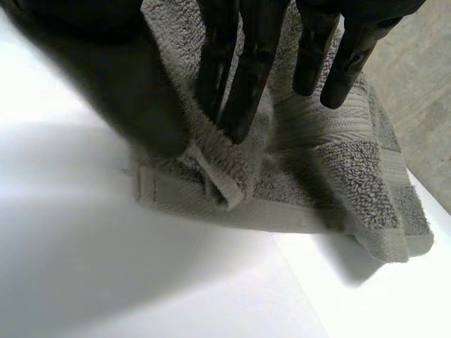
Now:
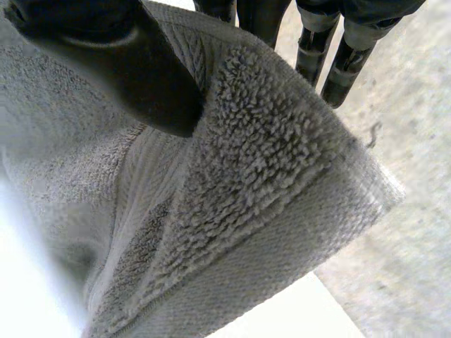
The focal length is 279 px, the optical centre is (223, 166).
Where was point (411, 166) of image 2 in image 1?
out of view
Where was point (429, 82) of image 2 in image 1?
out of view
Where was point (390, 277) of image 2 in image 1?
out of view
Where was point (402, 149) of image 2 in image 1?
out of view
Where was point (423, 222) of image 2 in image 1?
out of view
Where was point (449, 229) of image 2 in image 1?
out of view
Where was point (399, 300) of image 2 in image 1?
out of view
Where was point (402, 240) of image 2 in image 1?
out of view
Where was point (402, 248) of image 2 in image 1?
out of view
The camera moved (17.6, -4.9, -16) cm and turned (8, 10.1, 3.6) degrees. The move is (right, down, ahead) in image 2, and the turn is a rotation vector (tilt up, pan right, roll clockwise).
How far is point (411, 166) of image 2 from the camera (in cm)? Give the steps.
Match in image 1: out of view, so can't triangulate
Estimated depth ≈ 58.6 cm
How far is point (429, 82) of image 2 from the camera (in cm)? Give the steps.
Match in image 1: out of view, so can't triangulate
Estimated depth ≈ 57.6 cm
